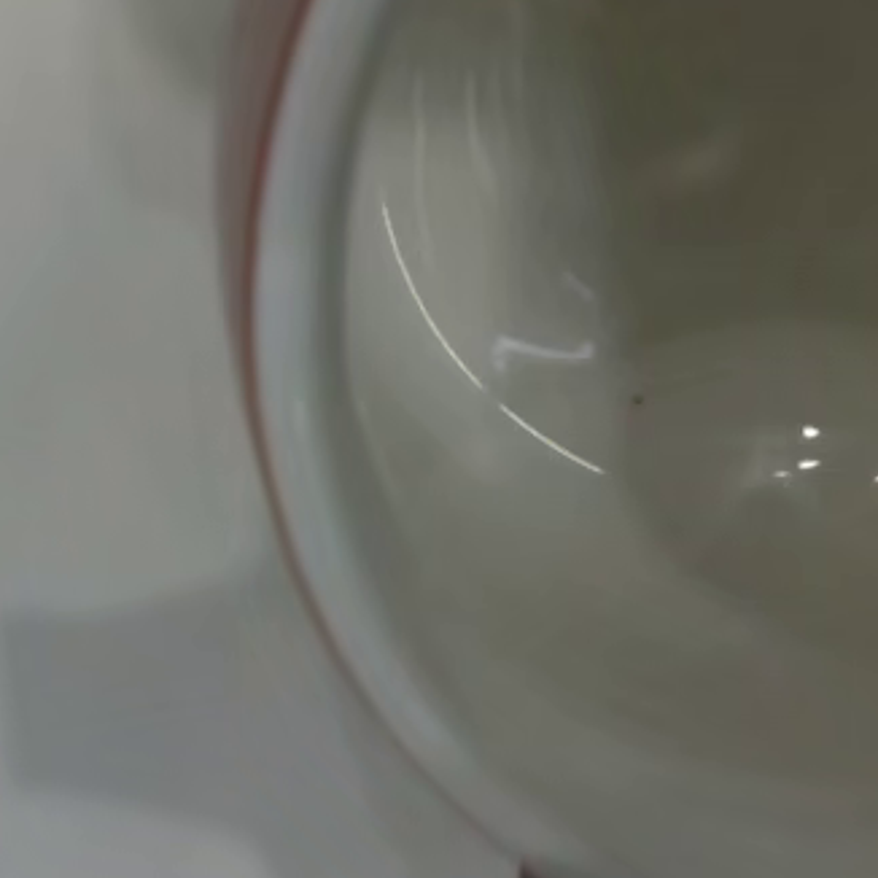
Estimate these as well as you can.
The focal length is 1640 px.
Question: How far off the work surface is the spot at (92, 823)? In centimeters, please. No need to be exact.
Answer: Approx. 0 cm.

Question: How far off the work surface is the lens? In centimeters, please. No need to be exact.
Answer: Approx. 19 cm.

